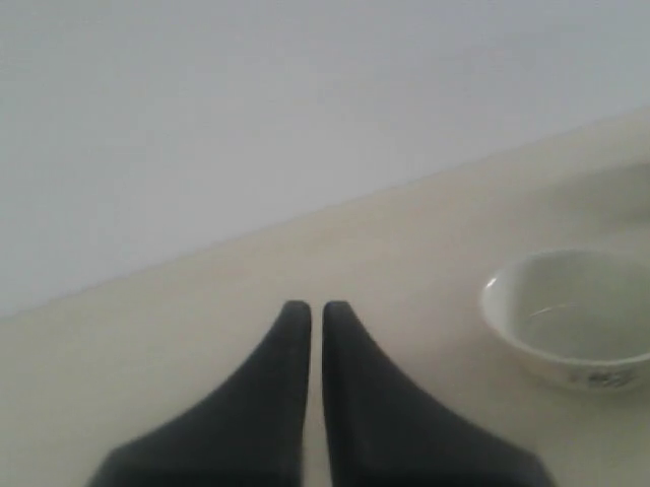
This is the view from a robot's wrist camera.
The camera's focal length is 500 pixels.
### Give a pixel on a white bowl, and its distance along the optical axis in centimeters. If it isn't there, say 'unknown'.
x=569, y=325, 37.5 cm

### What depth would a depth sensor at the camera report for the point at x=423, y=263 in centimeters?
51.2

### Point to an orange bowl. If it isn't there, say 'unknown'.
unknown

